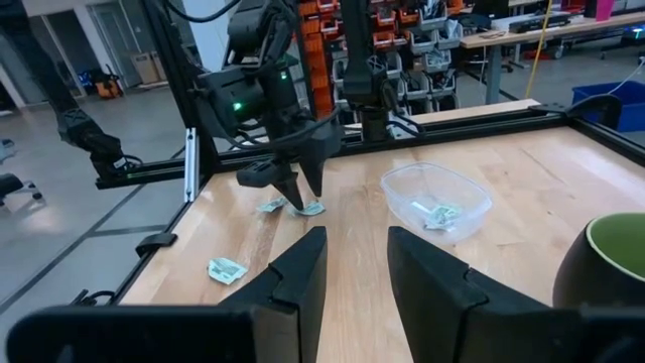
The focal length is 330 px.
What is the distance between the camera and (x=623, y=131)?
6.825 feet

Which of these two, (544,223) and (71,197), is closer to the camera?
(544,223)

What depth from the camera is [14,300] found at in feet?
5.683

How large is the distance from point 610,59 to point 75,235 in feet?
16.818

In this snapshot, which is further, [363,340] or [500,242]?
[500,242]

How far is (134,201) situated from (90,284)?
922 mm

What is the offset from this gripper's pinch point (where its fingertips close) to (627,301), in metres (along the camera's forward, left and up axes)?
(0.092, -0.178, -0.056)

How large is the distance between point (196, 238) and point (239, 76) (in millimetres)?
260

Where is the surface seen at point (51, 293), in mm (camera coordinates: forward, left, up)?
(1718, 1451, -594)

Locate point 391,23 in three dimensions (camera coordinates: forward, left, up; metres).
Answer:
(2.096, -0.433, 1.024)

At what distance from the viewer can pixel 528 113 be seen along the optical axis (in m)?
0.661

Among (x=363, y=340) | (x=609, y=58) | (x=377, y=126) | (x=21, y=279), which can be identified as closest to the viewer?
(x=363, y=340)

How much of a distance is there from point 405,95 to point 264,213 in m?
1.803

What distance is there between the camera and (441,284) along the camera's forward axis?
6.7 cm

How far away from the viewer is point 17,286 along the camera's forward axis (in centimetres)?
183.1

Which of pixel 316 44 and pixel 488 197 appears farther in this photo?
pixel 316 44

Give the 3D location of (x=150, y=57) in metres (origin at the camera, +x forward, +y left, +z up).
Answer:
(5.052, 2.714, 1.941)

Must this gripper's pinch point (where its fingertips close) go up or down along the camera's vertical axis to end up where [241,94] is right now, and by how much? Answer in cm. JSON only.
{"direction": "up", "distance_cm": 12.1}

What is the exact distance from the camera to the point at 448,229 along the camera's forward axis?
16.42 inches

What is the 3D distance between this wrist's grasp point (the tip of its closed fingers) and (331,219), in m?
0.380

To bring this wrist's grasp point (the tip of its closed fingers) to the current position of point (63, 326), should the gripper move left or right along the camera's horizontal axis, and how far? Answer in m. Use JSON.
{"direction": "left", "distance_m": 0.039}

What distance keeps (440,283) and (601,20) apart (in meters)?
2.544

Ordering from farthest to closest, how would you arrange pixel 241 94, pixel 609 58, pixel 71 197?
pixel 609 58 > pixel 71 197 > pixel 241 94

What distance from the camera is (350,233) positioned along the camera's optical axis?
1.479ft

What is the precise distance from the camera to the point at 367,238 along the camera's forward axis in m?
0.435

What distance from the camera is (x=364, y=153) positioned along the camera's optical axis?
662 mm

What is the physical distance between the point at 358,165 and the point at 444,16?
1.660 meters
